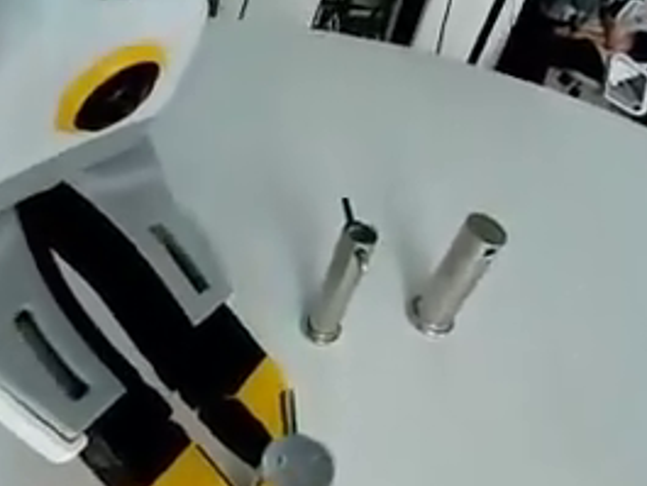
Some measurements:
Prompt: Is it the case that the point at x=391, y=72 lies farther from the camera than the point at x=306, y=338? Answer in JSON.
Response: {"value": true}

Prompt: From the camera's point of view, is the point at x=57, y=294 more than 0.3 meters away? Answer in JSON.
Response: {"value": false}

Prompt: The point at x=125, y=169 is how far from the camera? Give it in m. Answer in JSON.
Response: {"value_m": 0.150}

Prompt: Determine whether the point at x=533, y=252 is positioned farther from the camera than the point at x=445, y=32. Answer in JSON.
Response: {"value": false}

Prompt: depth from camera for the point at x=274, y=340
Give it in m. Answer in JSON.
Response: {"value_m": 0.225}

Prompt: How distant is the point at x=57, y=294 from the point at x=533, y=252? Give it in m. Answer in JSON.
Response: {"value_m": 0.295}

